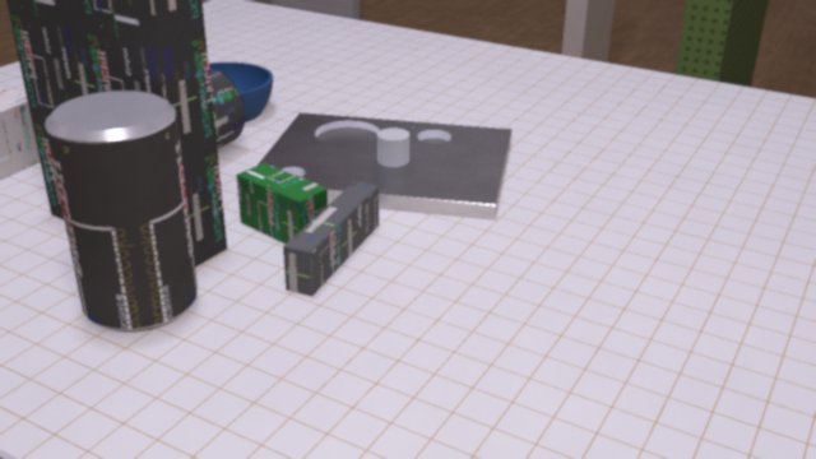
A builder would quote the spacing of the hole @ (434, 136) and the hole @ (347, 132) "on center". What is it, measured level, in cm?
7.1 cm
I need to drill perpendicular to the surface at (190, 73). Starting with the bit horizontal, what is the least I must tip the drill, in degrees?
0°
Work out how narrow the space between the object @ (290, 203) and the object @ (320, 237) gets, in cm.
0.5 cm
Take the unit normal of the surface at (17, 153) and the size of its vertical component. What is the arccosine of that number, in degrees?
90°
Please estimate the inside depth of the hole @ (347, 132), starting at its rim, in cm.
0.6 cm
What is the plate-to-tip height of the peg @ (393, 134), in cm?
2.2 cm
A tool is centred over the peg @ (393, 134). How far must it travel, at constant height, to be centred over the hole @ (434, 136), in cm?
5.8 cm
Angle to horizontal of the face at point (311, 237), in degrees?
1°
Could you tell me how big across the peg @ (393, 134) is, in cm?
2.4 cm
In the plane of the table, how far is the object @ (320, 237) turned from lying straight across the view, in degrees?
68°
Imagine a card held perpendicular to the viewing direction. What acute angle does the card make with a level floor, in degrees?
61°
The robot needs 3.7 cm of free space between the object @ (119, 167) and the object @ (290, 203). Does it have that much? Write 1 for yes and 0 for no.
1
